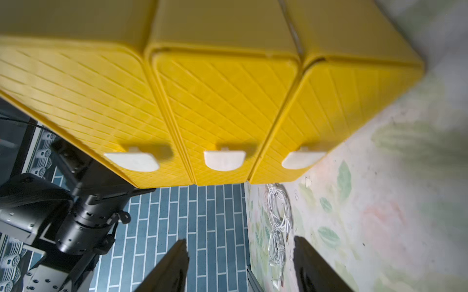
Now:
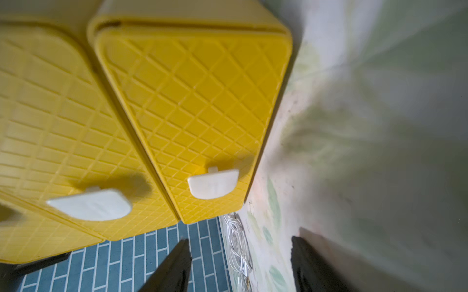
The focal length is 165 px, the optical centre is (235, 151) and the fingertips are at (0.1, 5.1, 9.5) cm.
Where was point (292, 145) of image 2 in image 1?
[385, 143]
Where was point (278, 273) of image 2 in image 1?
[331, 232]
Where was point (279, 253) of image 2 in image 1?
[338, 218]
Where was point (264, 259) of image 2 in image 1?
[314, 221]
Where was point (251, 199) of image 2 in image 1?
[309, 175]
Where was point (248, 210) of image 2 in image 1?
[301, 183]
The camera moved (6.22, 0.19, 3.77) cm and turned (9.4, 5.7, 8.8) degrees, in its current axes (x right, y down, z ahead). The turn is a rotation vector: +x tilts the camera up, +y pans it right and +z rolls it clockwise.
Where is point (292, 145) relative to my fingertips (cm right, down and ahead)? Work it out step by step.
In image 1: (385, 143)
Lens distortion: small
Corrected for the turn = (385, 143) rotated by (-9.4, -5.7, -8.8) degrees = (356, 150)
Shift in x = 356 - 292 = 64 px
Pixels from centre = 356 - 235 = 121 px
Depth = (focal length × move right - pixels from centre × move ahead) / shift = (165 × 6.22 - 121 × 3.77) / 64 = (1026.3 - 456.17) / 64 = 570.13 / 64 = 8.9 cm
Right of the camera = (x - centre x) × depth / focal length = (292 - 235) × 8.9 / 165 = 3.1 cm
Down from the camera = (y - centre y) × depth / focal length = (145 - 151) × 8.9 / 165 = -0.3 cm
Offset = (right, down, depth) - fingertips = (3.1, -0.3, 8.9) - (0.1, 5.1, 9.5) = (3.0, -5.4, -0.6) cm
Would the fingertips close on that exact spot? no
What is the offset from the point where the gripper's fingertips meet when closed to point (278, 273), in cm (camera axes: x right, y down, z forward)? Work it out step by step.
In image 1: (331, 232)
Lens distortion: small
Corrected for the turn = (331, 232) rotated by (-9.4, -5.7, -8.8) degrees = (331, 247)
Shift in x = 331 - 278 = 53 px
Pixels from centre = 331 - 235 = 96 px
Depth = (focal length × move right - pixels from centre × move ahead) / shift = (165 × 6.22 - 96 × 3.77) / 53 = (1026.3 - 361.92) / 53 = 664.38 / 53 = 12.5 cm
Right of the camera ≈ 3.3 cm
Down from the camera ≈ 8.6 cm
Offset = (right, down, depth) - fingertips = (3.3, 8.6, 12.5) - (0.1, 5.1, 9.5) = (3.2, 3.5, 3.0) cm
Would the fingertips close on that exact spot? no
